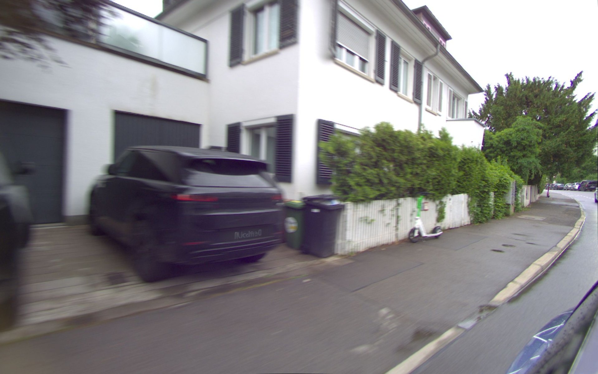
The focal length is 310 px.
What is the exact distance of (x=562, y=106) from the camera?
73.4 feet

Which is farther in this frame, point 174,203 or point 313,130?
point 313,130

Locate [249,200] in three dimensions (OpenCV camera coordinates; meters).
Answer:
(-0.59, 0.21, 4.02)

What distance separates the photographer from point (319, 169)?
7.33m

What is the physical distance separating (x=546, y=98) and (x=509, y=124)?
248 cm

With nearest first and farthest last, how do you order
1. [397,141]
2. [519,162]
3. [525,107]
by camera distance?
1. [397,141]
2. [519,162]
3. [525,107]

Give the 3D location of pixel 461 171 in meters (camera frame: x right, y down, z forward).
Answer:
(4.85, -0.33, 9.01)

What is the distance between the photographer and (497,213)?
40.1 feet

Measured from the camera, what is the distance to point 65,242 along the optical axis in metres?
5.68

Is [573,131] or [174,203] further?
[573,131]

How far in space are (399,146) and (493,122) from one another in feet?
72.3

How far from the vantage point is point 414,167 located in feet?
24.2

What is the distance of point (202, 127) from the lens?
30.6 feet

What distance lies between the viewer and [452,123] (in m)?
14.5

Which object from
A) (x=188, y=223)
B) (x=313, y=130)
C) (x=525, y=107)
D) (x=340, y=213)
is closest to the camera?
(x=188, y=223)

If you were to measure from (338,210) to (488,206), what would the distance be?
7.93 m

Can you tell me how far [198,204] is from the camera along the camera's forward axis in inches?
144

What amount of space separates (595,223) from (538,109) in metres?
14.0

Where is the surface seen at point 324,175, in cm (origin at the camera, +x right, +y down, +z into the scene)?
(71, -18, 742)

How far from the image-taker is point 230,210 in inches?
149

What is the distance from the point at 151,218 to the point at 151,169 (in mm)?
834

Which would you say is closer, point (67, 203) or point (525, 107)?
point (67, 203)

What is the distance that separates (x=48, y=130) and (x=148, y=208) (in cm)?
483
